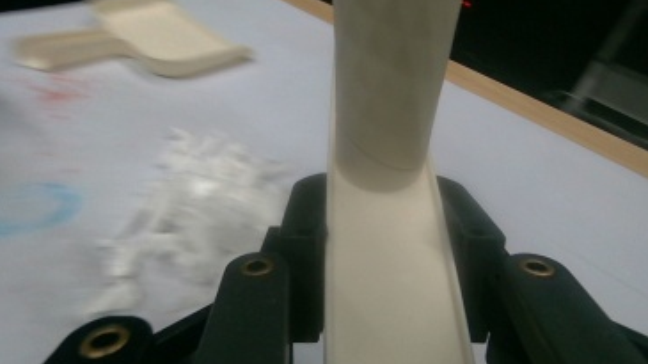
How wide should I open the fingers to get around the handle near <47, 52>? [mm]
30 millimeters
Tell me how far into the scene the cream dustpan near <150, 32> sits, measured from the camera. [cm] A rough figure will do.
42 centimeters
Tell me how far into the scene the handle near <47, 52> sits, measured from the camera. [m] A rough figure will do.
0.33 meters
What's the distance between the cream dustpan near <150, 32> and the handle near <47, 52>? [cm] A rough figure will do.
11 centimeters
